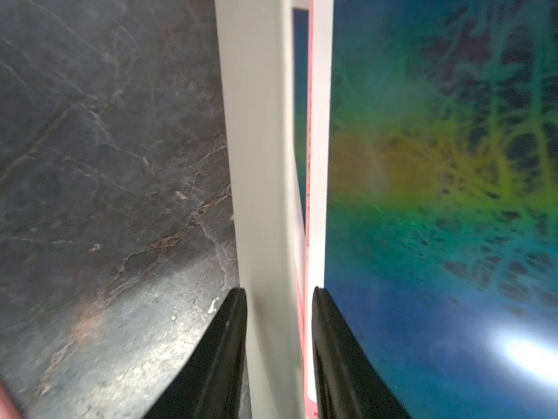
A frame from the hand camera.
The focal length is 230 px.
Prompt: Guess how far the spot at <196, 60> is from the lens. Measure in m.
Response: 0.120

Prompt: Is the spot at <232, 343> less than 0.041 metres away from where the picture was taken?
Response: no

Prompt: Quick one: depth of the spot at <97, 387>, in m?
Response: 0.102

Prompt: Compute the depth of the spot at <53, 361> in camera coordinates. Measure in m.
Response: 0.094

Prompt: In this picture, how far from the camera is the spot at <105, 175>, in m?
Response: 0.102

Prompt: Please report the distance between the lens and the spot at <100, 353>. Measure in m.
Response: 0.102

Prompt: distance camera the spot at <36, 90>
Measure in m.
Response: 0.090

